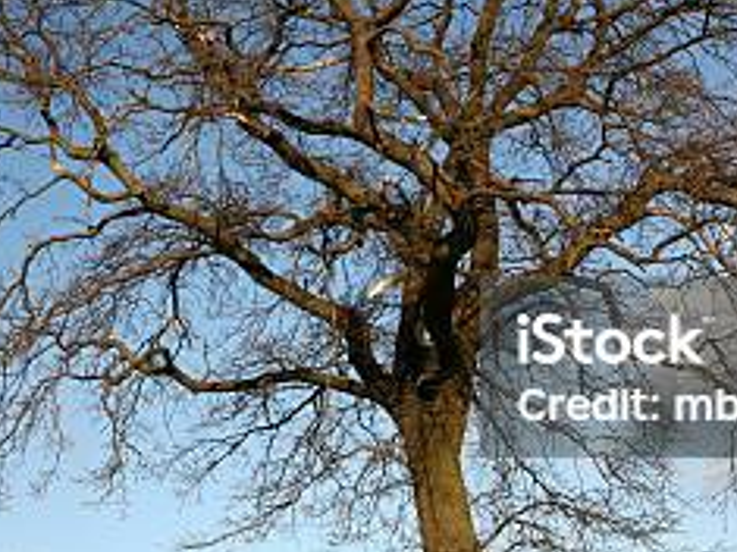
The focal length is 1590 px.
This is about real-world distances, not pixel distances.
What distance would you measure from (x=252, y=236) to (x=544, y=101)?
3497mm

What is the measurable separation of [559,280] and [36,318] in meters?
5.57

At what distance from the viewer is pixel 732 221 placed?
15.3m

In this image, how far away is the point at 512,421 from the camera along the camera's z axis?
57.4 ft

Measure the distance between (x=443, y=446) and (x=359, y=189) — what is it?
2964 mm

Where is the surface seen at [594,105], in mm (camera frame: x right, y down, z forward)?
(2263, -1719, 15959)

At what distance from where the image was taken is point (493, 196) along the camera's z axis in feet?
52.6

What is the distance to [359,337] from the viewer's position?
17660 millimetres

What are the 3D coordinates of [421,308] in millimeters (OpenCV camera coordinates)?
(577, 349, 17426)

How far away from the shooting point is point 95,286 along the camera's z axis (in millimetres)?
16960

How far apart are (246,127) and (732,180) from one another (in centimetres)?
501

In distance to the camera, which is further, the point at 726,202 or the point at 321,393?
the point at 321,393

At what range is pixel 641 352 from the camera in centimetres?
1733

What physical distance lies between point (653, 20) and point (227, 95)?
4.55m

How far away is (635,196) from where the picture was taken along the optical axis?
1586 cm

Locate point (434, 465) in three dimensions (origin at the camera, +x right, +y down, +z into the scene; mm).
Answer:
(710, 2049, 17547)

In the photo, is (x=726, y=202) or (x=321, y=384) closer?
(x=726, y=202)

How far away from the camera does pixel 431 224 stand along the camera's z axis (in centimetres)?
1712

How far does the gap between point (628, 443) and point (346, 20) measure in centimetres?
539

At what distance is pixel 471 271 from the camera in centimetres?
1746
